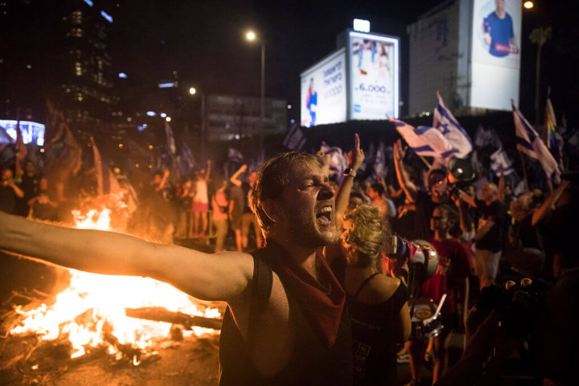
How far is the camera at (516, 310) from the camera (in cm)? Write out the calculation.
Edges: (483, 288), (537, 315)
True size ≈ 28.5 cm
Size in the image = √((537 - 483)² + (315 - 288)²) = 60 px
Focal length ≈ 350 px
Distance = focal length × true size / size in the image = 350 × 28.5 / 60 = 166.2 cm
